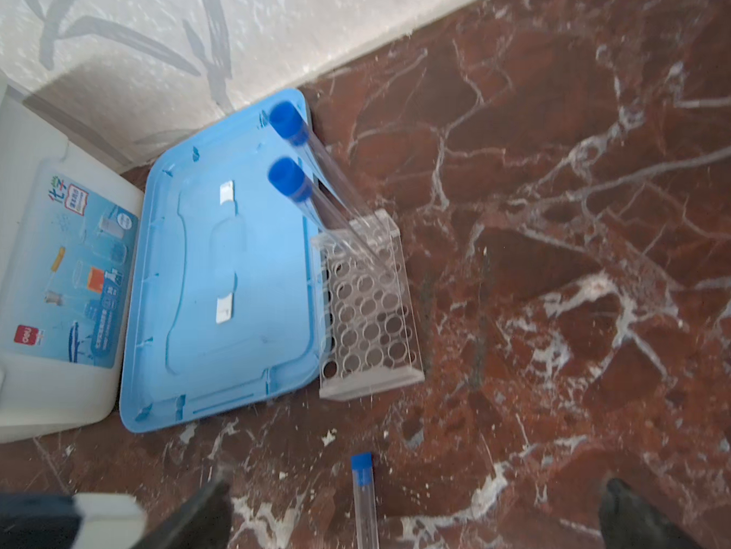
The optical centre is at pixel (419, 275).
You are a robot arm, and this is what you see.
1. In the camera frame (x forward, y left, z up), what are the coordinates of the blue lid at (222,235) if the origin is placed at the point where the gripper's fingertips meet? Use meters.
(0.323, 0.211, 0.102)
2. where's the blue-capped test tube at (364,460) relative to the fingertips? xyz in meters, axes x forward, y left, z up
(0.184, 0.034, -0.073)
